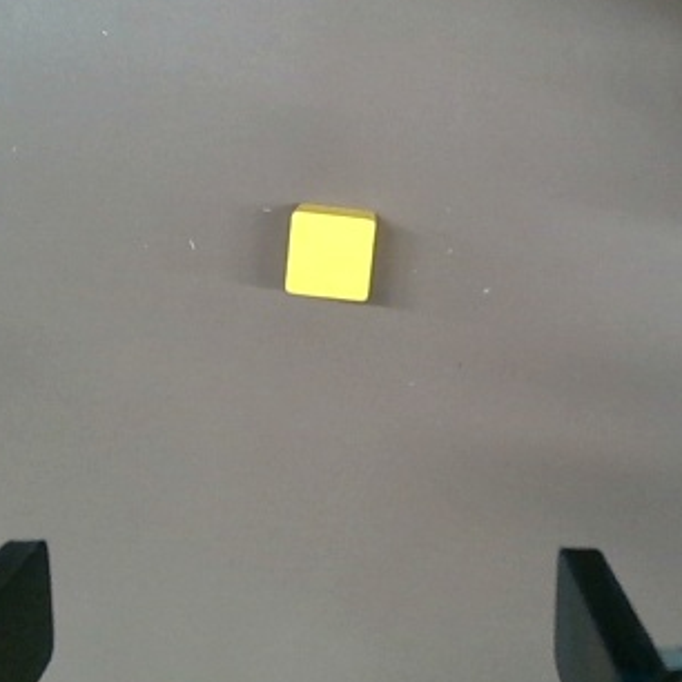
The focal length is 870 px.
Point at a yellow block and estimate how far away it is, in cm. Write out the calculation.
Position in the image: (330, 239)
Edges: (325, 298), (335, 207)
Apparent size = sqrt((335 - 325)^2 + (298 - 207)^2) = 92 px
Real size: about 5.4 cm
Depth = focal length * real size / apparent size = 870 * 5.4 / 92 = 51.1 cm
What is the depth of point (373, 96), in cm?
54.1
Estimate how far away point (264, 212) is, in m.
0.556
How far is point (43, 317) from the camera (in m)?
0.570
